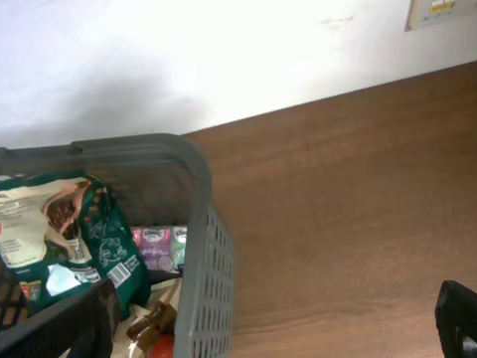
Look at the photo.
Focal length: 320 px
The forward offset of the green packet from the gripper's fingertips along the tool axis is 27.5 cm.
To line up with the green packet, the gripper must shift left.
